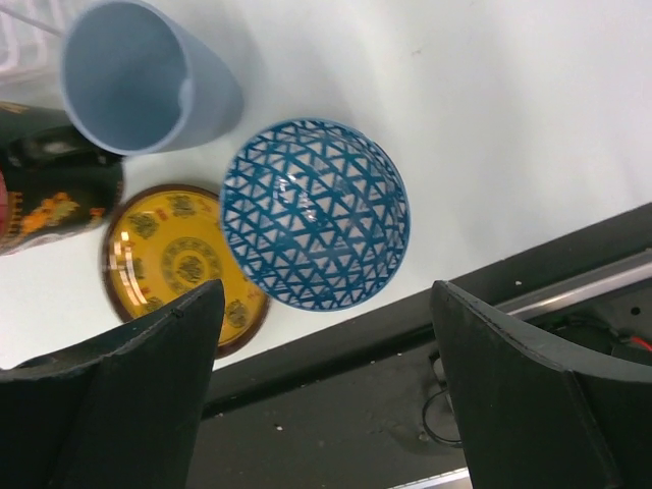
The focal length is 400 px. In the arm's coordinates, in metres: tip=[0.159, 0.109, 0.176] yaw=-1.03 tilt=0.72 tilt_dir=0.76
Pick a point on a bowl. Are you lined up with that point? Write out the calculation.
Bowl: at (316, 226)
Spot straight below the gripper: (364, 236)
Error right in the picture ≈ -0.033 m
Error up in the picture ≈ 0.005 m
Picture right, in the arm's axes = (cos(yaw), sin(yaw)) = (cos(-1.03), sin(-1.03)) = (0.515, -0.857)
Picture up, in the arm's axes = (-sin(yaw), cos(yaw)) = (0.857, 0.515)
Move = error right * picture right + error up * picture up = -0.033 * (0.515, -0.857) + 0.005 * (0.857, 0.515) = (-0.013, 0.031) m
Target = tip + move = (0.159, 0.109) + (-0.013, 0.031) = (0.146, 0.140) m
Distance to move = sqrt((-0.013)^2 + 0.031^2) = 0.034 m
Lined up (within 0.02 m)? 0.034 >= 0.02, so no
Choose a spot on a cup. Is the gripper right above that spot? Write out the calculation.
Cup: at (143, 82)
Spot straight below the gripper: (364, 236)
Error right in the picture ≈ -0.139 m
Error up in the picture ≈ 0.100 m
Picture right, in the arm's axes = (cos(yaw), sin(yaw)) = (cos(-1.03), sin(-1.03)) = (0.515, -0.857)
Picture up, in the arm's axes = (-sin(yaw), cos(yaw)) = (0.857, 0.515)
Move = error right * picture right + error up * picture up = -0.139 * (0.515, -0.857) + 0.100 * (0.857, 0.515) = (0.014, 0.171) m
Target = tip + move = (0.159, 0.109) + (0.014, 0.171) = (0.173, 0.280) m
Distance to move = sqrt(0.014^2 + 0.171^2) = 0.172 m
Lined up (within 0.02 m)? 0.172 >= 0.02, so no
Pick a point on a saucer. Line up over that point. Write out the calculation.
Saucer: at (173, 255)
Spot straight below the gripper: (364, 236)
Error right in the picture ≈ -0.158 m
Error up in the picture ≈ -0.024 m
Picture right, in the arm's axes = (cos(yaw), sin(yaw)) = (cos(-1.03), sin(-1.03)) = (0.515, -0.857)
Picture up, in the arm's axes = (-sin(yaw), cos(yaw)) = (0.857, 0.515)
Move = error right * picture right + error up * picture up = -0.158 * (0.515, -0.857) + (-0.024) * (0.857, 0.515) = (-0.102, 0.123) m
Target = tip + move = (0.159, 0.109) + (-0.102, 0.123) = (0.057, 0.232) m
Distance to move = sqrt((-0.102)^2 + 0.123^2) = 0.160 m
Lined up before moving (within 0.02 m)? 0.160 >= 0.02, so no
